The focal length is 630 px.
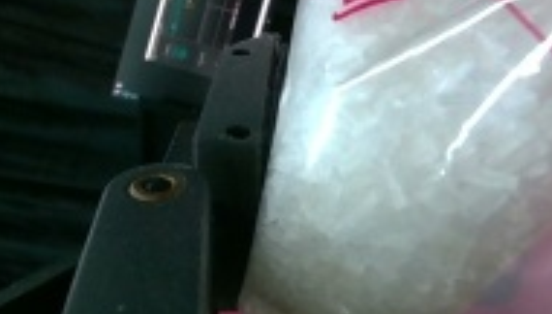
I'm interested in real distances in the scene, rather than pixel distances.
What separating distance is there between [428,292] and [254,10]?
1.635 m

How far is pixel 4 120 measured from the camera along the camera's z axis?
81.49 inches

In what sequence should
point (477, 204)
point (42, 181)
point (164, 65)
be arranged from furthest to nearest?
point (42, 181) → point (164, 65) → point (477, 204)

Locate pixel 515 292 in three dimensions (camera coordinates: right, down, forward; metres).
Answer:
(0.024, 0.013, 0.063)

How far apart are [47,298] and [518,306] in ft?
0.174

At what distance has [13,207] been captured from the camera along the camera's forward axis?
6.970ft

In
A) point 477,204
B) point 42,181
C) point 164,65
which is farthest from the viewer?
point 42,181

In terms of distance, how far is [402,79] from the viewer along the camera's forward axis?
74 millimetres

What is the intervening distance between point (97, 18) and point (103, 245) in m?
2.016

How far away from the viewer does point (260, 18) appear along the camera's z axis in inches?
64.97

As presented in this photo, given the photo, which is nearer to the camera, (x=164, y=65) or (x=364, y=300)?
(x=364, y=300)

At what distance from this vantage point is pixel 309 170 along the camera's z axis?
0.077 meters

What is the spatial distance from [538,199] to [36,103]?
7.025ft

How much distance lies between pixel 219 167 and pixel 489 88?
0.040m

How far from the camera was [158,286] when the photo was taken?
0.065 metres

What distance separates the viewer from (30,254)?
215.1cm

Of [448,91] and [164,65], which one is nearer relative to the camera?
[448,91]

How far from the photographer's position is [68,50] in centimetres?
199.9

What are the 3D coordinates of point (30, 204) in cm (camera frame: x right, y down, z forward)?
(-78.8, 14.9, 211.6)

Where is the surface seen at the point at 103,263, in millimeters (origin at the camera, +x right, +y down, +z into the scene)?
(-18, 11, 69)

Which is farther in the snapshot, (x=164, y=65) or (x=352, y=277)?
(x=164, y=65)

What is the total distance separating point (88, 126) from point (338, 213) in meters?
2.061

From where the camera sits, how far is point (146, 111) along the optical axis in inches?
76.13
